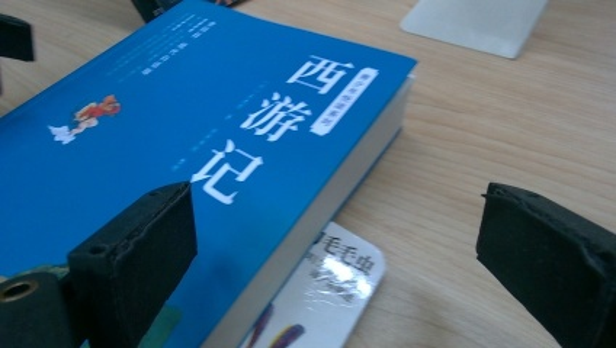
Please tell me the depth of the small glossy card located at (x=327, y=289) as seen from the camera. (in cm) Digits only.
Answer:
12.8
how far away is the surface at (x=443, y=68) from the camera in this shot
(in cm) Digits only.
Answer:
20.8
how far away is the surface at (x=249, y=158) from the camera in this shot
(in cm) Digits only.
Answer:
12.7
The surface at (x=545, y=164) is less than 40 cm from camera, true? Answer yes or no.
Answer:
Yes
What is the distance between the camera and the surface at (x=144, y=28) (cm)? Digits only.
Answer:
19.9
